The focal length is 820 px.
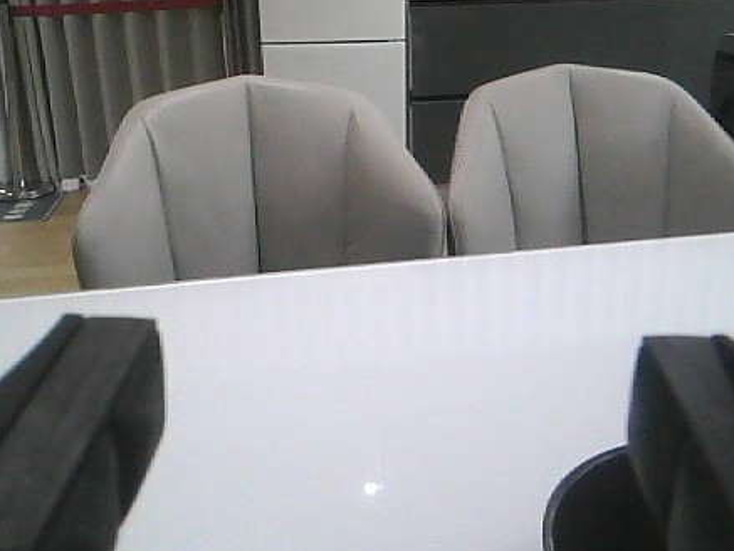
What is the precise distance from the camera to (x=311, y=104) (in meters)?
1.193

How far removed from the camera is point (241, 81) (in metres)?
1.212

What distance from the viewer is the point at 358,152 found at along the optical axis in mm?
1170

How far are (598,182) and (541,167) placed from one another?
0.098 meters

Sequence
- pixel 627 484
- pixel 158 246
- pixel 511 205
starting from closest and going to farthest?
pixel 627 484 < pixel 158 246 < pixel 511 205

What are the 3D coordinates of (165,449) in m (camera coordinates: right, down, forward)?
(-0.144, 0.123, 0.617)

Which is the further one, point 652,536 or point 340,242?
point 340,242

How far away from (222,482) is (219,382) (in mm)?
138

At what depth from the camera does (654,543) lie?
18.20 inches

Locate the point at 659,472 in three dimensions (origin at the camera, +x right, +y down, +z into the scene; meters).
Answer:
(0.034, 0.023, 0.097)

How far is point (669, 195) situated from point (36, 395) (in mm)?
1256

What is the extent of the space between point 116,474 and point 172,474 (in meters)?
0.519

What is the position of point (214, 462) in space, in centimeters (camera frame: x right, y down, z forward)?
(-10.6, 12.9, 60.1)

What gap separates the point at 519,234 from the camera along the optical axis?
4.068ft

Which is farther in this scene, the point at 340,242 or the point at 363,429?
the point at 340,242

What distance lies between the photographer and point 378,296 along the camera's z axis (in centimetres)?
85.6

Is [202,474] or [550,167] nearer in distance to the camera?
[202,474]

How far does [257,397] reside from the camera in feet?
2.237

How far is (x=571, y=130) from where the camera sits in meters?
1.269

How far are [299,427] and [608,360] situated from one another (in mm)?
273

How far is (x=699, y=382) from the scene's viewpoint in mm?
96

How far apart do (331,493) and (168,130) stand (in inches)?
28.27

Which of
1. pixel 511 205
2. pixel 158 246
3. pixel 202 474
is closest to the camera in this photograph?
pixel 202 474
